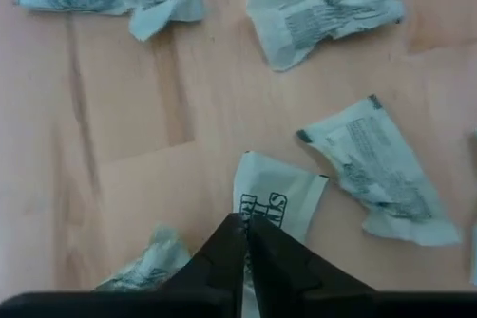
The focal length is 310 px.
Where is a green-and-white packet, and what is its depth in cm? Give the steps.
Location: (358, 139)
Endpoints: (336, 115), (423, 245)
Span in the image = sqrt((423 - 336)^2 + (245 - 115)^2) = 156 px
True span ≈ 5.4 cm
Distance = focal length * true span / span in the image = 310 * 5.4 / 156 = 10.7 cm
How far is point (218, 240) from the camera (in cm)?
8.3
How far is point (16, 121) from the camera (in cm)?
13.1
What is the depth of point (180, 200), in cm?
11.9
